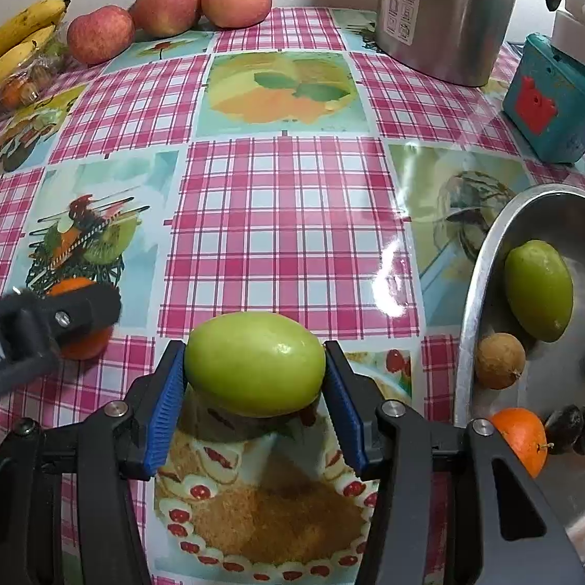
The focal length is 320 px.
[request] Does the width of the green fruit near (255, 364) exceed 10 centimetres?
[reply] no
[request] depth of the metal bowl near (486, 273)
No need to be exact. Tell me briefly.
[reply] Estimated at 10 centimetres.
